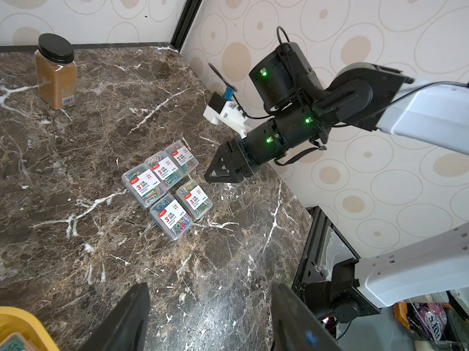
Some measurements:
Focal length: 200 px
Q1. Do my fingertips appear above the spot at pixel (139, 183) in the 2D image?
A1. No.

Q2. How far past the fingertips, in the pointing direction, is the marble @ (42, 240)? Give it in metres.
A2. 0.15 m forward.

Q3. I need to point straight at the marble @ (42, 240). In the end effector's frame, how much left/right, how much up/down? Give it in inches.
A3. Move the gripper 9 in to the left and 4 in down.

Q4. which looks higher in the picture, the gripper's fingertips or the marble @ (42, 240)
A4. The marble @ (42, 240) is higher in the picture.

